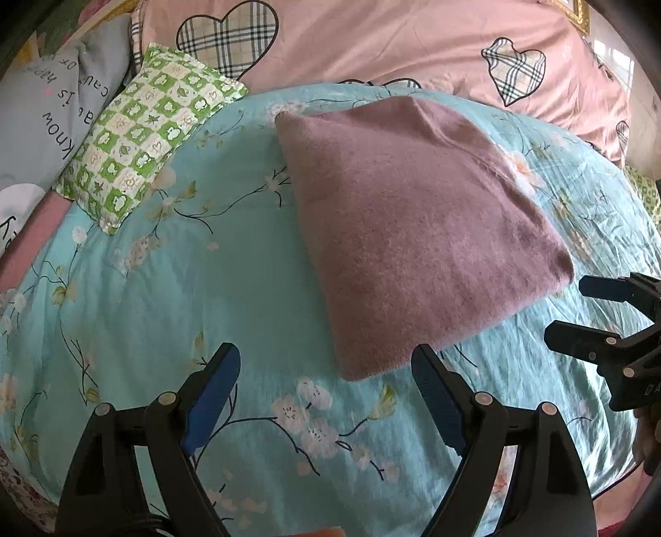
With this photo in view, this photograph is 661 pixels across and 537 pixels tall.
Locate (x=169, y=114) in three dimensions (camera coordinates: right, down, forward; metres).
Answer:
(-0.258, -0.267, 0.297)

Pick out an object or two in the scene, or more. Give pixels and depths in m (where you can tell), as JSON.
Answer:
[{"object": "mauve knitted garment", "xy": [413, 231], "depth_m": 0.162}, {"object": "turquoise floral bedsheet", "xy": [173, 298], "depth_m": 0.202}, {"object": "green checked pillow", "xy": [144, 136], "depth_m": 0.278}, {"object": "grey printed pillow", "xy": [45, 136]}]

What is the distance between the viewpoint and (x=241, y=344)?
17.9 cm

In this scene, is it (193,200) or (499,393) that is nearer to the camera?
(499,393)

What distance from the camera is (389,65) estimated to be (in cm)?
33.5

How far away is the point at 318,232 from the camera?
181 millimetres

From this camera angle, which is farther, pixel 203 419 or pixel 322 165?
pixel 322 165

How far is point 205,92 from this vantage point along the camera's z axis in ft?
1.046

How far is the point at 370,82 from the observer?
0.375 metres

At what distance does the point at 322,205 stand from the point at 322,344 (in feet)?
0.333

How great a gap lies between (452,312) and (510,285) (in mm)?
61

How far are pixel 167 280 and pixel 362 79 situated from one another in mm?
461

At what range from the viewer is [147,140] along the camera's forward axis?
28.1 centimetres

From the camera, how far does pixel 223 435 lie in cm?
14.0

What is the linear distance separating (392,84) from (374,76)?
1.47 inches

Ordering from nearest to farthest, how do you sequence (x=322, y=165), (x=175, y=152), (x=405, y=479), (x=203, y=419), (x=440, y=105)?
(x=203, y=419)
(x=405, y=479)
(x=322, y=165)
(x=440, y=105)
(x=175, y=152)

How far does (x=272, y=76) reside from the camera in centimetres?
36.1

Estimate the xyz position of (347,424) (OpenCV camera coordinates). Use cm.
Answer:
(1.4, 9.5, 14.5)
